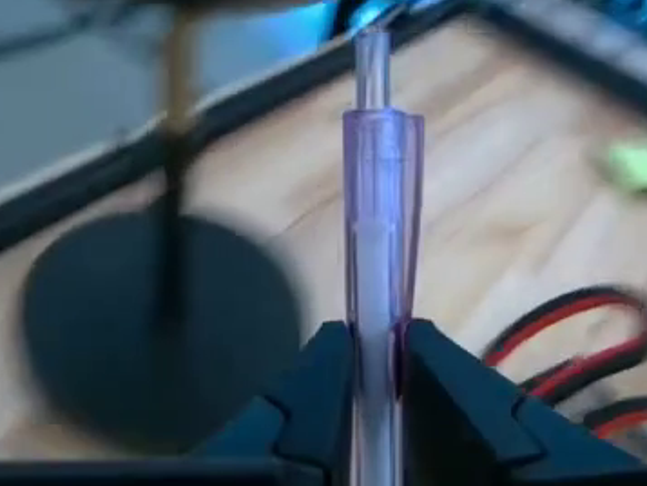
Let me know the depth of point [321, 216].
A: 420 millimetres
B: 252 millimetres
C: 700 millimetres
A

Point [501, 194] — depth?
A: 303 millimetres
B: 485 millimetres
B

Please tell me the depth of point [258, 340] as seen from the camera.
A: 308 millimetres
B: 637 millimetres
A

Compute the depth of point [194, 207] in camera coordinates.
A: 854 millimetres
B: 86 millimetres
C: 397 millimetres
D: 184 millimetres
C

